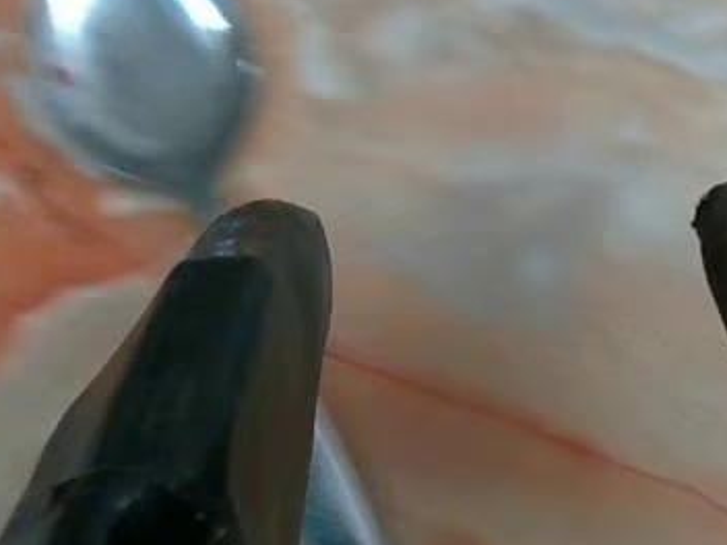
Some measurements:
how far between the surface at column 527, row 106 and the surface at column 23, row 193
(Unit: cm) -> Approximately 11 cm.
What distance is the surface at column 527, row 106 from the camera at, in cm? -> Around 19 cm.
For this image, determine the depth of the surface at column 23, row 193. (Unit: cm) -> Roughly 19 cm from the viewpoint.
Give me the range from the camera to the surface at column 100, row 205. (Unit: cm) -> It's about 18 cm away.
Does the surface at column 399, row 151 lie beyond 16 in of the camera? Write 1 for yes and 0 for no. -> 0
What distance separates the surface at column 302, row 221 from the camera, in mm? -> 99 mm, roughly.
